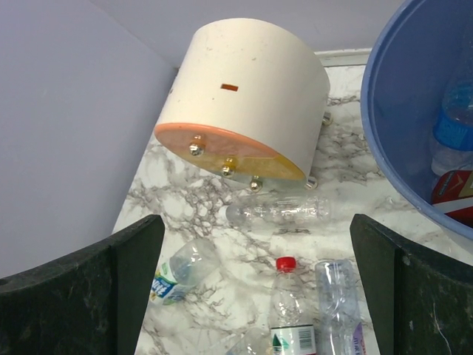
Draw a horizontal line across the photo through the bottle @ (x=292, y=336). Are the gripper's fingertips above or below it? Above
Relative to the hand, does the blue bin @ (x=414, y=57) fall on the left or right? Right
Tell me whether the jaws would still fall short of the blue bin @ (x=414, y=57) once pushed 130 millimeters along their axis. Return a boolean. True
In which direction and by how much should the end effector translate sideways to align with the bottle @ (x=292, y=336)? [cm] 3.8 centimeters to the right
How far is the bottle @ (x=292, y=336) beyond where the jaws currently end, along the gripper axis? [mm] 33 millimeters
